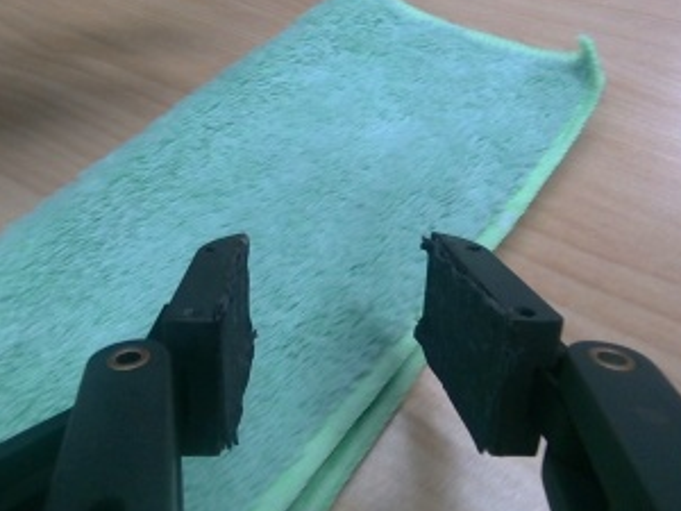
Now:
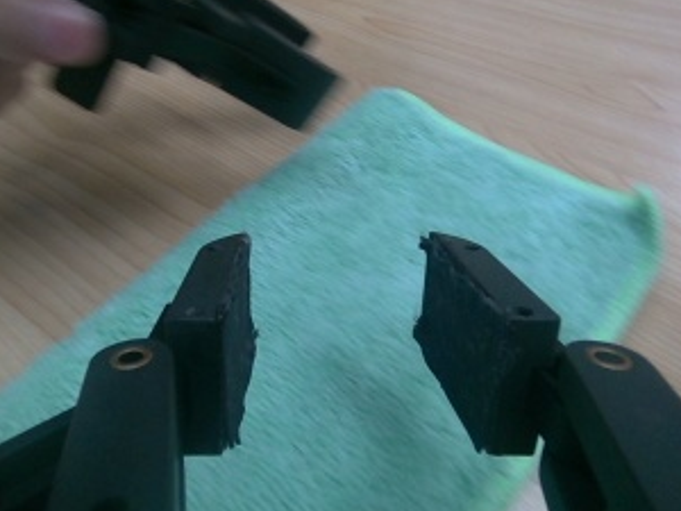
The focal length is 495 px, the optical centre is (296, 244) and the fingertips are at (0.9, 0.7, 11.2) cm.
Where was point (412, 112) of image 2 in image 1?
[379, 1]
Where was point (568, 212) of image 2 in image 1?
[522, 72]
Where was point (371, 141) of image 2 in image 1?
[342, 26]
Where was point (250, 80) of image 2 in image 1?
out of view
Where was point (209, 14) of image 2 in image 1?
out of view
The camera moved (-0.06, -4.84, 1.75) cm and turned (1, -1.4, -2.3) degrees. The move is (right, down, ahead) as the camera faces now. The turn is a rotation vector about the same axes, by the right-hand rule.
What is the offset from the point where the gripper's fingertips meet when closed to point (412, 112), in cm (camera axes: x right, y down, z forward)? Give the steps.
Same point in image 1: (379, 1)
Lens distortion: small
Without the rotation = (379, 1) rotated by (-1, 1.4, 2.3) degrees = (400, 14)
Disparity in y = 14 - 112 = -98 px
Pixels from centre = 14 - 244 = -230 px
Depth = (focal length × move down - pixels from centre × move ahead) / disparity = (495 × (-4.84) - (-230) × 1.75) / (-98) = (-2395.8 - (-402.5)) / (-98) = -1993.3 / (-98) = 20.3 cm
Right of the camera = (x - centre x) × depth / focal length = (412 - 296) × 20.3 / 495 = 4.8 cm
Down from the camera = (y - centre y) × depth / focal length = (112 - 244) × 20.3 / 495 = -5.4 cm
Offset = (right, down, depth) - fingertips = (4.8, -5.4, 20.3) - (0.9, 0.7, 11.2) = (3.9, -6.1, 9.1) cm
Would the fingertips close on that exact spot? no
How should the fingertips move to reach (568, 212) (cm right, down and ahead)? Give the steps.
Same point in image 1: (522, 72)
Lens distortion: small
Without the rotation = (522, 72) rotated by (-1, 1.4, 2.3) degrees = (542, 89)
Disparity in y = 89 - 212 = -123 px
Pixels from centre = 89 - 244 = -155 px
Depth = (focal length × move down - pixels from centre × move ahead) / disparity = (495 × (-4.84) - (-155) × 1.75) / (-123) = (-2395.8 - (-271.25)) / (-123) = -2124.55 / (-123) = 17.3 cm
Right of the camera = (x - centre x) × depth / focal length = (568 - 296) × 17.3 / 495 = 9.5 cm
Down from the camera = (y - centre y) × depth / focal length = (212 - 244) × 17.3 / 495 = -1.1 cm
Offset = (right, down, depth) - fingertips = (9.5, -1.1, 17.3) - (0.9, 0.7, 11.2) = (8.6, -1.8, 6.1) cm
Would the fingertips close on that exact spot? no
